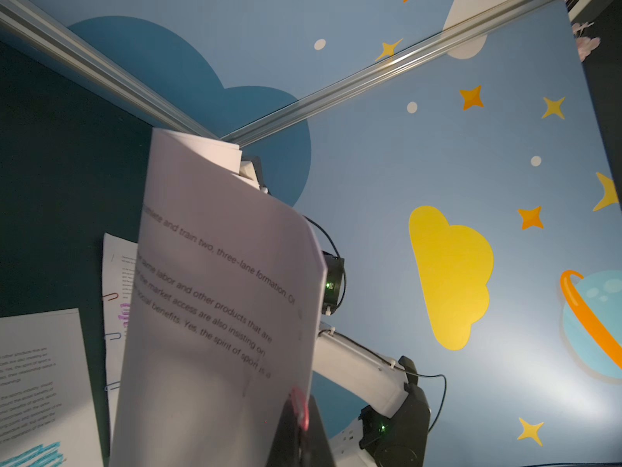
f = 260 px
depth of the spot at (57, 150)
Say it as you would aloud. three hundred sixty-eight millimetres
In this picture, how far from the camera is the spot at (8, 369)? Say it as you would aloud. two hundred forty-seven millimetres
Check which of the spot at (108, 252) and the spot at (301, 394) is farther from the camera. the spot at (108, 252)
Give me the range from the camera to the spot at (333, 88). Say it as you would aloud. seven hundred two millimetres
